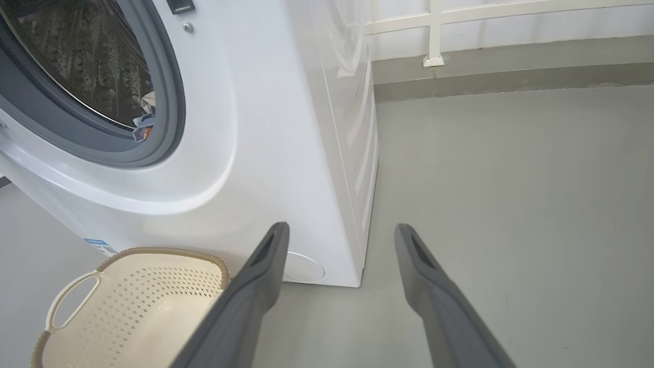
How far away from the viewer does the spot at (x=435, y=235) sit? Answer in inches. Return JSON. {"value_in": 20.3}
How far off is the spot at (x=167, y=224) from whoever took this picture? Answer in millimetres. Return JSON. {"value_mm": 420}
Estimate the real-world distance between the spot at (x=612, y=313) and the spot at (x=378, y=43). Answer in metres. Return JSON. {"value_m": 0.962}
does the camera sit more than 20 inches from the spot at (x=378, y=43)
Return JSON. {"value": true}
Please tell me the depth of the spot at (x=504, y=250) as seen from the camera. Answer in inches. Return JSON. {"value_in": 18.1}
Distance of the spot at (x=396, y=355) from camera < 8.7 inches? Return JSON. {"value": false}
